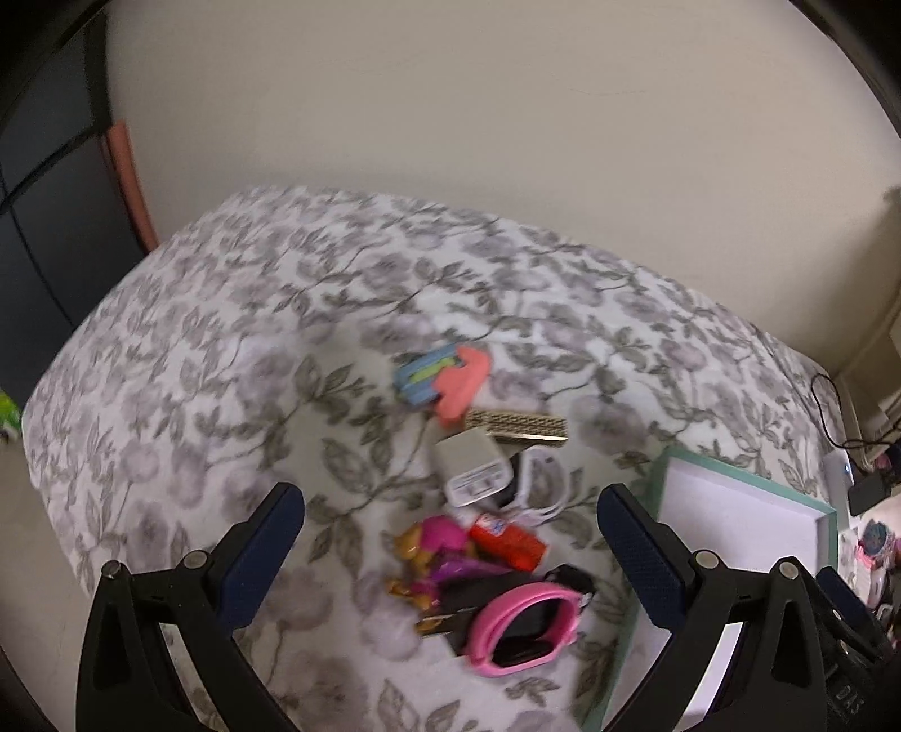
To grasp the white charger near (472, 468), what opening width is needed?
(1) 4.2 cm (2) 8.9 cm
(1)
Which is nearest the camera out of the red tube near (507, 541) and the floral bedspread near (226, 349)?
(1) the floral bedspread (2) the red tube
(2)
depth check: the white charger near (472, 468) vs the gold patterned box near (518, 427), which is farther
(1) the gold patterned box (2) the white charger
(1)
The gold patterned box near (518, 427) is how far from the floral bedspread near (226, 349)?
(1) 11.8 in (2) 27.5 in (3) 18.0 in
(1)
